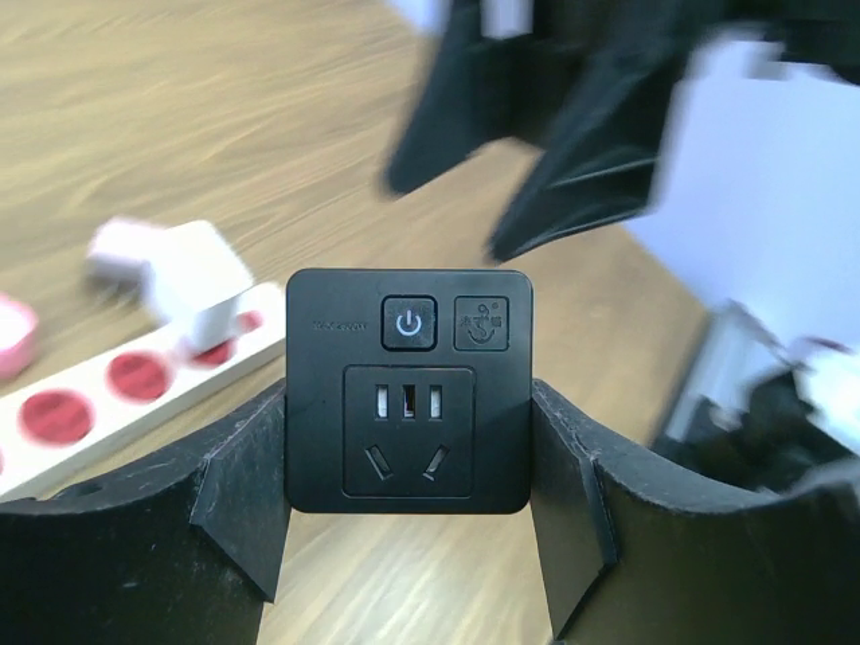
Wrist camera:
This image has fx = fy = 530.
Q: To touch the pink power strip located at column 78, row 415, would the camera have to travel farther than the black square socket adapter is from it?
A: yes
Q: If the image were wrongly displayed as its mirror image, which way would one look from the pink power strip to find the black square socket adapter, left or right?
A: left
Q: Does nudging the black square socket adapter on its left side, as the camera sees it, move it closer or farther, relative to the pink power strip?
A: farther
